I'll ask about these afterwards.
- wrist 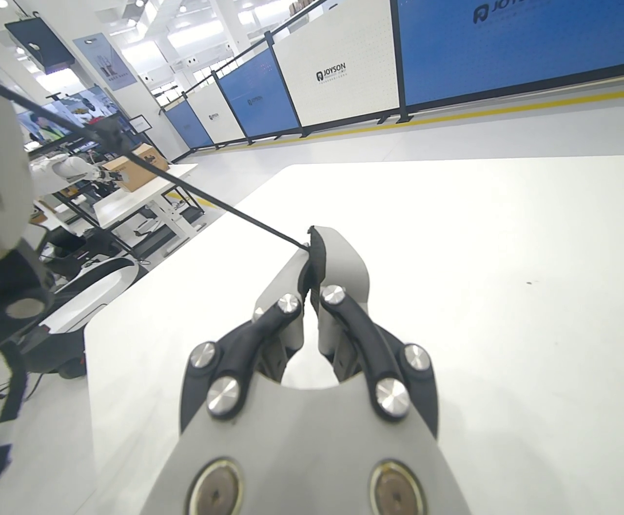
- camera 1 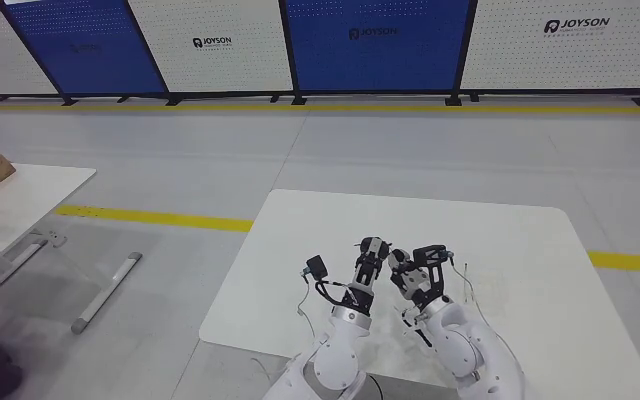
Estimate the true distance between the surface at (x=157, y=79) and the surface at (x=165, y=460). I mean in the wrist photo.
about 6.15 meters
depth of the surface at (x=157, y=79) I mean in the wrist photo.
about 4.28 meters
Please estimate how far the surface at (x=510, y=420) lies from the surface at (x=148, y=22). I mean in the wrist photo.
about 6.59 meters
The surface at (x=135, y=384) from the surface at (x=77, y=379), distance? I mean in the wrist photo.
about 1.72 meters
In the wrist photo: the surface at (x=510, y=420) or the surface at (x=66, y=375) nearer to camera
the surface at (x=510, y=420)
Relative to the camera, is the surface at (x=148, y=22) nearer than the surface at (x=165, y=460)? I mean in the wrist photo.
no
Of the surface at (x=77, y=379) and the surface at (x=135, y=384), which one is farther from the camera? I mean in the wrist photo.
the surface at (x=77, y=379)
